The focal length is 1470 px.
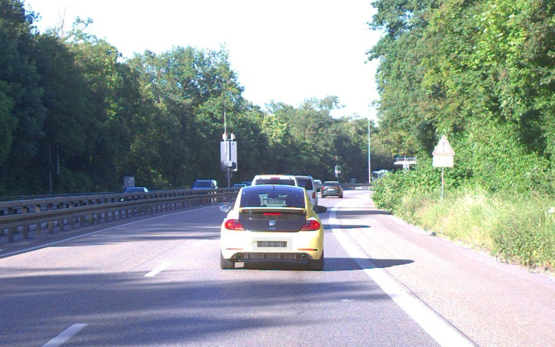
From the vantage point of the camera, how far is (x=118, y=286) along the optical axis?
20825mm

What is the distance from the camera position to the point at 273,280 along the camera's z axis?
22.4 metres

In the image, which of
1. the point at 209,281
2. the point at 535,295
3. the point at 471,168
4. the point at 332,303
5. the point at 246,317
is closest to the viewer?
the point at 246,317

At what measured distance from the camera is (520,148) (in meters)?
52.6

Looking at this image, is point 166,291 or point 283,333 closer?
point 283,333

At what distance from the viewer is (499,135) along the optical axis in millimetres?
58367

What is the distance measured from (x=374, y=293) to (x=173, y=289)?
275 centimetres

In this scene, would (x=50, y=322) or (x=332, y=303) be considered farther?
(x=332, y=303)

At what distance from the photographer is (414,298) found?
1932 cm

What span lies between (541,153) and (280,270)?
80.9ft

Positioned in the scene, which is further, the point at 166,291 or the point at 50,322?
the point at 166,291

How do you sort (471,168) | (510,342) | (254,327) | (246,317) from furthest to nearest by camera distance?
(471,168) > (246,317) > (254,327) > (510,342)

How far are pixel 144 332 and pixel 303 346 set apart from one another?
1973 mm

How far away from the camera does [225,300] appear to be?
18662 mm

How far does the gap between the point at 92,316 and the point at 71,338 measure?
250cm

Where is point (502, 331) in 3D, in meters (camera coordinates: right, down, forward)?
(2.31, 1.61, 15.06)

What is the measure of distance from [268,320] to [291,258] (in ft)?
25.8

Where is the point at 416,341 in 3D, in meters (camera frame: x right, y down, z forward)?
(1.33, 1.60, 14.06)

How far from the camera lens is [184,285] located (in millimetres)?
21156

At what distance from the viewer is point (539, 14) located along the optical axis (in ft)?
112

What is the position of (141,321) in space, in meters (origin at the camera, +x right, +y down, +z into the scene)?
(-1.45, 1.58, 15.70)

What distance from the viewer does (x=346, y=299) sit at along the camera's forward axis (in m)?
18.9

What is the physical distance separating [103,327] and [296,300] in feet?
13.8
